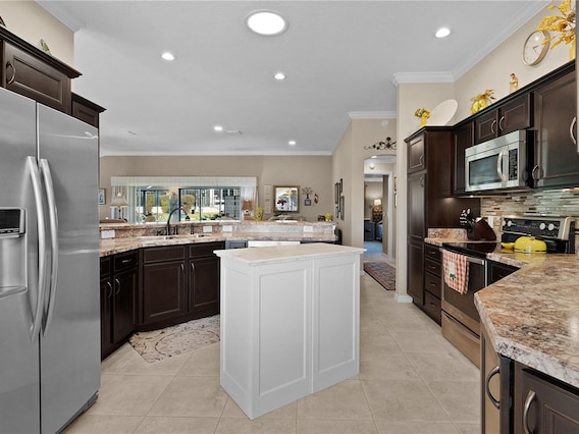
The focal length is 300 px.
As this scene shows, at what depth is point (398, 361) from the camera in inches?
95.4

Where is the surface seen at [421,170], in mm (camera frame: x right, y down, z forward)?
(1570, -550, 3477)

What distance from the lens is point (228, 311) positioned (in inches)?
76.1

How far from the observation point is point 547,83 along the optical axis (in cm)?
213

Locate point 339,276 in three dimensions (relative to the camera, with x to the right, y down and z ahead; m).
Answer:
(0.35, 0.41, 2.05)

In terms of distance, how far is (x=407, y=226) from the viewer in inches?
152

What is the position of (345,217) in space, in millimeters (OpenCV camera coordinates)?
(1146, 9, 6043)

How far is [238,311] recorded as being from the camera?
1.84 m

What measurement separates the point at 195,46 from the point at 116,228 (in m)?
2.21

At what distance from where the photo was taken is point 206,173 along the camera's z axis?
28.7 ft

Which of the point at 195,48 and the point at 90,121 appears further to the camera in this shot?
the point at 195,48

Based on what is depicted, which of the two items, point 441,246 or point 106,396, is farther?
point 441,246

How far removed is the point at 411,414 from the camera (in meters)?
1.79

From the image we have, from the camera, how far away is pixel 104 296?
2.45 meters

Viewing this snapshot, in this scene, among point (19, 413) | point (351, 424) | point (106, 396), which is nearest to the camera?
point (19, 413)

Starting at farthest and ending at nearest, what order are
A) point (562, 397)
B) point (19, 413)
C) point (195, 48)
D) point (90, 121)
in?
1. point (195, 48)
2. point (90, 121)
3. point (19, 413)
4. point (562, 397)

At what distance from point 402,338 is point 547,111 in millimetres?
2234

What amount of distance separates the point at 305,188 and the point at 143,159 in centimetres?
485

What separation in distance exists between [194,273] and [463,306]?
2703mm

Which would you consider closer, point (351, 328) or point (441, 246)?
point (351, 328)

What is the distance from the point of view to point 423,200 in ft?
11.3

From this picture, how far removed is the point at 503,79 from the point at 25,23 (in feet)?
14.0

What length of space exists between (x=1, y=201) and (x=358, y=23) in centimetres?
291
